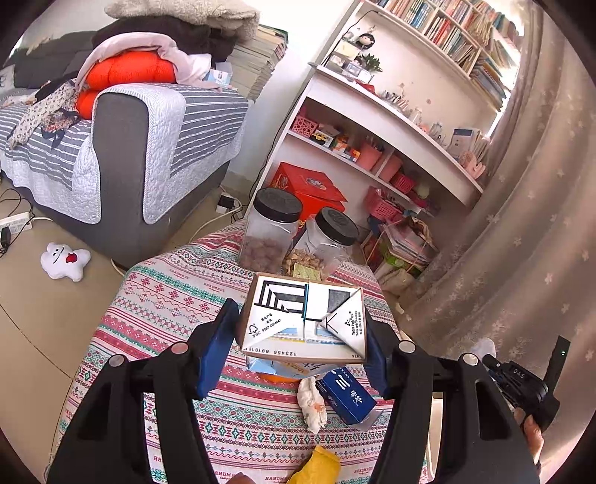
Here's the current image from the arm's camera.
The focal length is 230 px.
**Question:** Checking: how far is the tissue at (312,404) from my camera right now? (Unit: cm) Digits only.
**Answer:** 28.1

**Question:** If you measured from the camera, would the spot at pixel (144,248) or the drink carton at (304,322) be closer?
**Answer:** drink carton at (304,322)

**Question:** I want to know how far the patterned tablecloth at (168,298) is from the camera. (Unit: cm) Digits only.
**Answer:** 33.3

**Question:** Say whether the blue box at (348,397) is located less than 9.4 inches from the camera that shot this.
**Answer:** no

